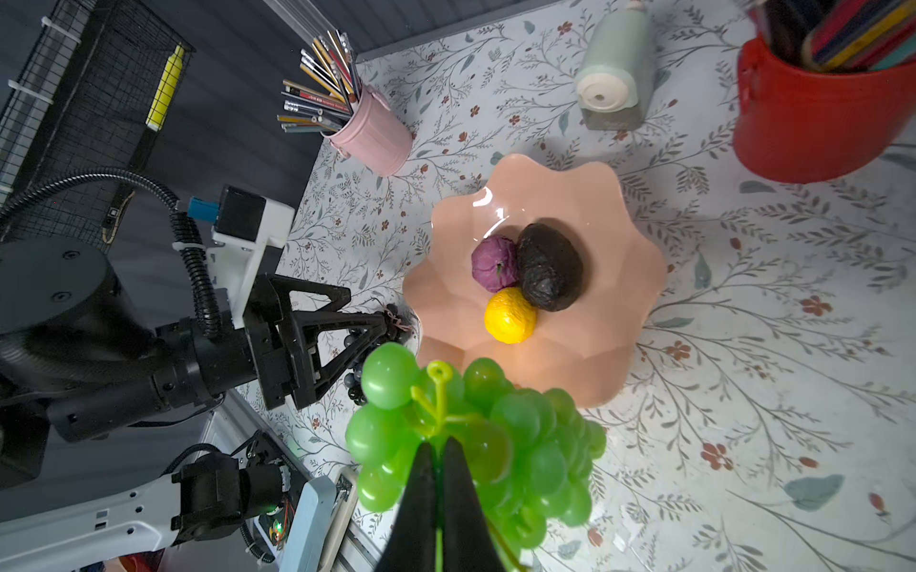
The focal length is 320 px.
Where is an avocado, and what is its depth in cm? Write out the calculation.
Location: (548, 259)
Edges: (549, 227), (549, 311)
Apparent size = 311 − 227 = 84 px
True size ≈ 7.8 cm
Distance = focal length × true size / apparent size = 320 × 7.8 / 84 = 29.7 cm
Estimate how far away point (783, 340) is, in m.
0.241
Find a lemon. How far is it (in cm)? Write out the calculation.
Location: (510, 316)
Edges: (493, 296), (526, 338)
Apparent size = √((526 − 493)² + (338 − 296)²) = 53 px
True size ≈ 4.9 cm
Distance = focal length × true size / apparent size = 320 × 4.9 / 53 = 29.6 cm
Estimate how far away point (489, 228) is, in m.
0.382
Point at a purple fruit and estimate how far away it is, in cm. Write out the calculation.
Location: (494, 270)
Edges: (471, 265), (516, 262)
Apparent size = √((516 − 471)² + (265 − 262)²) = 45 px
True size ≈ 4.6 cm
Distance = focal length × true size / apparent size = 320 × 4.6 / 45 = 32.7 cm
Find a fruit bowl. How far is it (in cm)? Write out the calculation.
Location: (577, 352)
Edges: (431, 243), (654, 301)
Apparent size = √((654 − 431)² + (301 − 243)²) = 230 px
True size ≈ 23.3 cm
Distance = focal length × true size / apparent size = 320 × 23.3 / 230 = 32.4 cm
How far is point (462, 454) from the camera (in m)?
0.086
